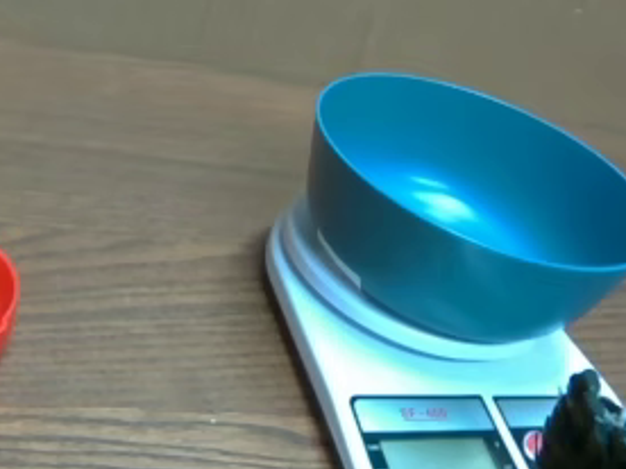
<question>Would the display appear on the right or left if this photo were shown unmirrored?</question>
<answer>right</answer>
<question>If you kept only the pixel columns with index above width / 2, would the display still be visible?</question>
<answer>yes</answer>
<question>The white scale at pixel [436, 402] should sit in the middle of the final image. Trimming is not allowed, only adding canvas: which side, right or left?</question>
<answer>right</answer>
